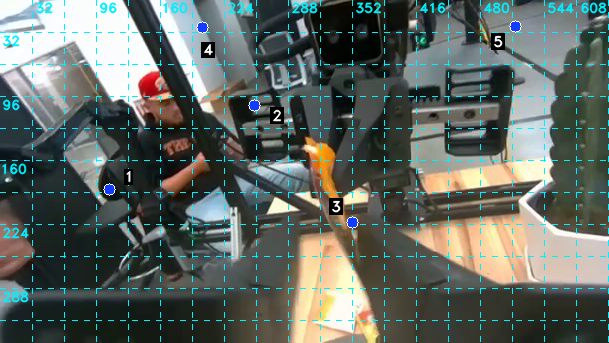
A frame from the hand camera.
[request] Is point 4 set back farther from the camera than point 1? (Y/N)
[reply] Y
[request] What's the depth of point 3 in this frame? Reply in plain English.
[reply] Around 71 centimetres.
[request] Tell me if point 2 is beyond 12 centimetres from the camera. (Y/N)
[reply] Y
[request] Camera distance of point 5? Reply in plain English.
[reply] Roughly 457 centimetres from the viewpoint.
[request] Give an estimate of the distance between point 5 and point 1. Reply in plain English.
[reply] Straight line: 563 centimetres.
